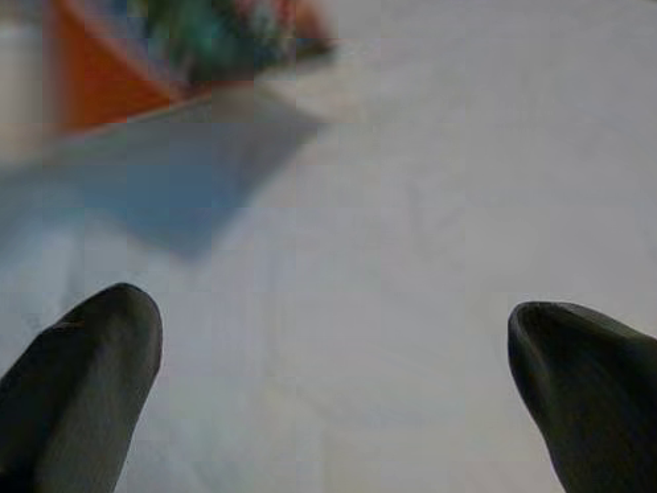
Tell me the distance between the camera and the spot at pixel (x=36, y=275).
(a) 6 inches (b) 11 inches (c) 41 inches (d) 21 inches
b
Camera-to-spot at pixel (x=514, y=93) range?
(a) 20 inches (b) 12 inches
a
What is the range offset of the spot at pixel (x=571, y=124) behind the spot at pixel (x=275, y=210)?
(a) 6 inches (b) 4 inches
a
